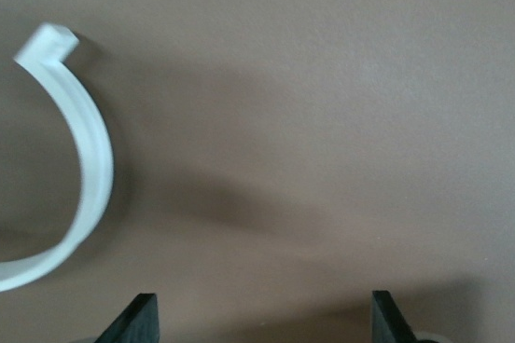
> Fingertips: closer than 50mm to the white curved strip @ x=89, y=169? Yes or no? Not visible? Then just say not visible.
no
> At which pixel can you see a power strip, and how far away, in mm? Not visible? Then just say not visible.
not visible
